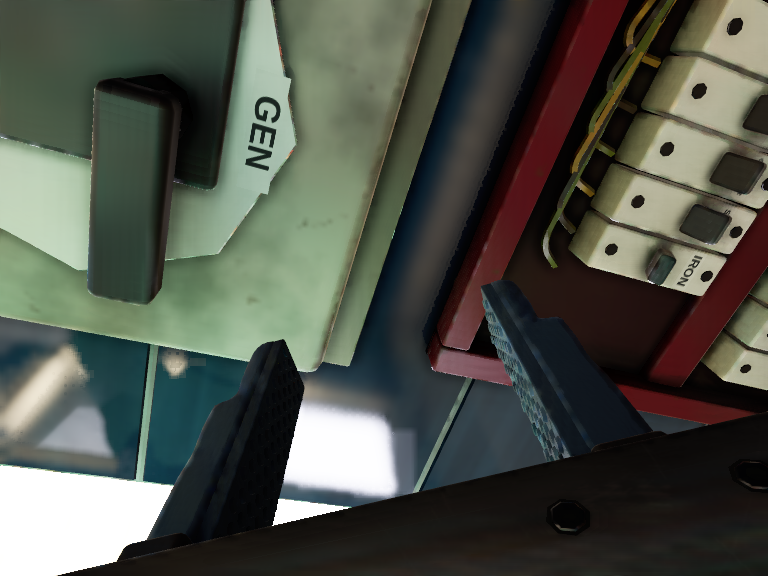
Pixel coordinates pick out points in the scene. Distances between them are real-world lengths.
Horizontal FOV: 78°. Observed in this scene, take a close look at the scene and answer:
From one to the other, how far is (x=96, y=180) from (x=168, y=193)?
23 mm

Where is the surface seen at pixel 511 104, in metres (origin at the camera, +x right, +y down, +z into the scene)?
(0.064, -0.092, 0.238)

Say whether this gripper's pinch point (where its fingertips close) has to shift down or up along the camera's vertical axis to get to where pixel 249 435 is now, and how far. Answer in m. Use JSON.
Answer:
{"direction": "down", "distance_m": 0.018}

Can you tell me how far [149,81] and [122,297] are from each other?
8.3cm

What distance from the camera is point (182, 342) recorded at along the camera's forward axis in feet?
0.814

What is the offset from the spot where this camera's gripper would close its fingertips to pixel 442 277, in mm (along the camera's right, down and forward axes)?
(33, -22, 128)

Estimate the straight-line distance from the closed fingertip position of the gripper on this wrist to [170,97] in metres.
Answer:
0.113

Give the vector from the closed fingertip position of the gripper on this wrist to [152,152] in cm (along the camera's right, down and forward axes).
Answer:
(-8.2, -6.4, 1.3)

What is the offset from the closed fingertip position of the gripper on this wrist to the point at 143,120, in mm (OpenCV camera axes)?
(-83, -73, 8)

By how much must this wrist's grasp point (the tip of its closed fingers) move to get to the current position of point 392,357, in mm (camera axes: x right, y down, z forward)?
(4, 28, 151)

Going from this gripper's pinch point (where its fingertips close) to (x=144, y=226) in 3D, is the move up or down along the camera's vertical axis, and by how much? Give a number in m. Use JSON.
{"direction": "up", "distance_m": 0.039}

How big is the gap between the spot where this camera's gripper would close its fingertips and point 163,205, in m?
0.100

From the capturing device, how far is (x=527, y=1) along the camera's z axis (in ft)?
0.713

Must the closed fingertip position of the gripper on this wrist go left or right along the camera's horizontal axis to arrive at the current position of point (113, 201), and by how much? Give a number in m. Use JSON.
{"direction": "left", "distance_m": 0.100}

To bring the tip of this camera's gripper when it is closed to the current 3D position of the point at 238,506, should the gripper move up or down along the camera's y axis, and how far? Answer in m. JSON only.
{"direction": "down", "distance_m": 0.027}

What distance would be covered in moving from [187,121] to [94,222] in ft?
0.169

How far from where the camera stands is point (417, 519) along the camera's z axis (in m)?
0.059

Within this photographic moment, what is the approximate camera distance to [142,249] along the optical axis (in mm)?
181

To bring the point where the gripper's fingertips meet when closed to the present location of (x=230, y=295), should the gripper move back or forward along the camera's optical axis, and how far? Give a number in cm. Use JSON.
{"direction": "forward", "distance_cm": 8.6}

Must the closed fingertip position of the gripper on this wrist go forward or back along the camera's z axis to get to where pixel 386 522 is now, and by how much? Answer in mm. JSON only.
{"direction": "back", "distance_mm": 92}
